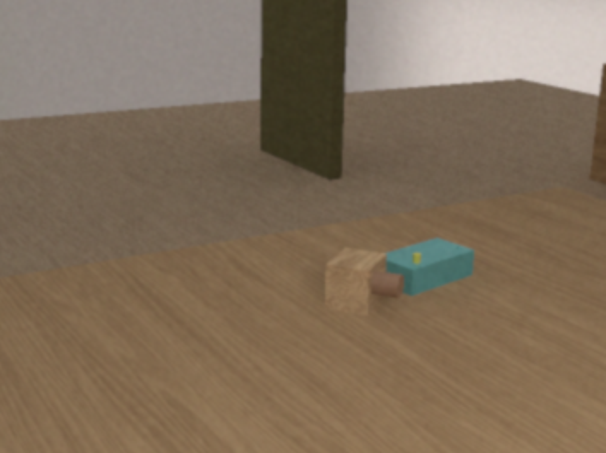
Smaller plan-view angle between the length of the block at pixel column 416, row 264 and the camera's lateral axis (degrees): 41°
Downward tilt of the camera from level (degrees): 18°
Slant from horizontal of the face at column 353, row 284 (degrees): 90°
